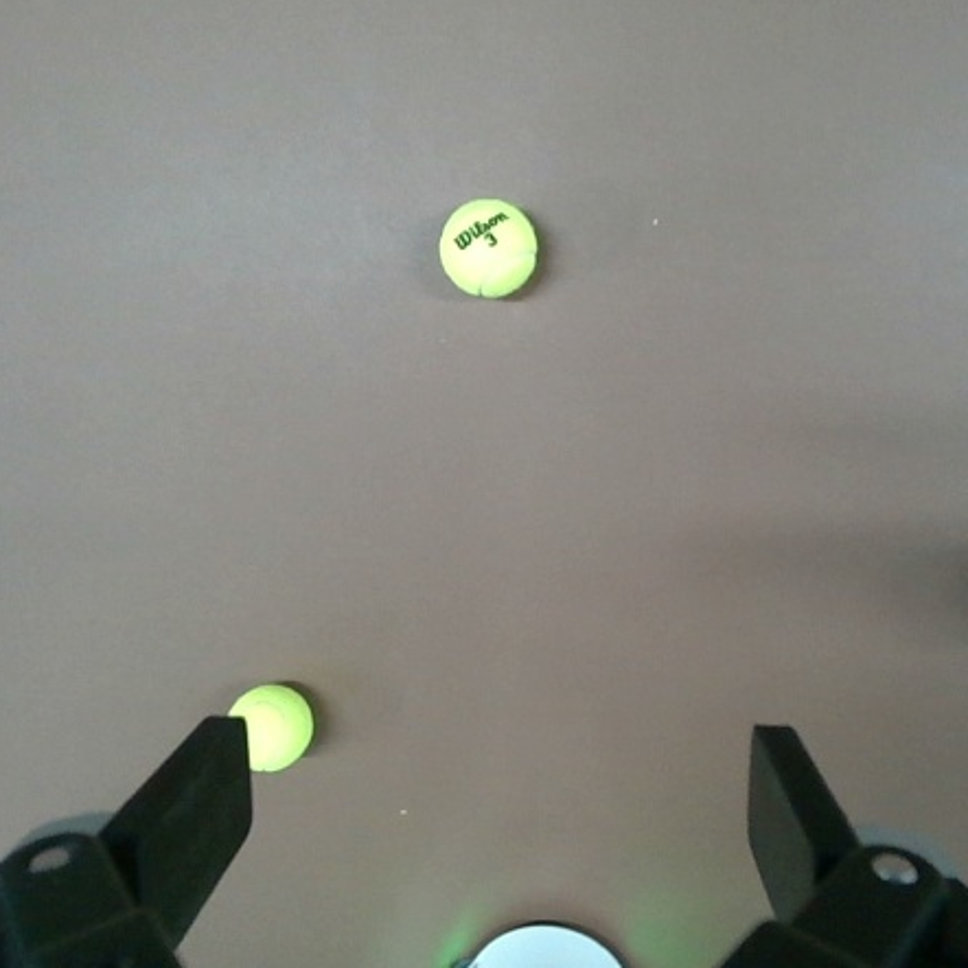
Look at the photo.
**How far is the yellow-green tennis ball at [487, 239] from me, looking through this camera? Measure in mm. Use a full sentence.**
From the lens, the yellow-green tennis ball at [487, 239] is about 580mm away.

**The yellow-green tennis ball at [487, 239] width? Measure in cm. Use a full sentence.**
Edge to edge, the yellow-green tennis ball at [487, 239] spans 6.5cm.

